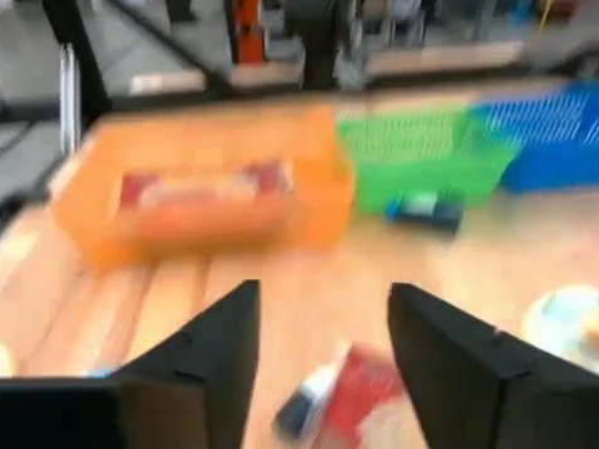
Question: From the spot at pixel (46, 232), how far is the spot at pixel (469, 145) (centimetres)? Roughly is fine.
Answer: Around 45 centimetres.

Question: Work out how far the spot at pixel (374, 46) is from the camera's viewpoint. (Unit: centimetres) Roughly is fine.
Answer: Around 209 centimetres.

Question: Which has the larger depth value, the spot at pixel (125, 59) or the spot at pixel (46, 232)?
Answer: The spot at pixel (125, 59).

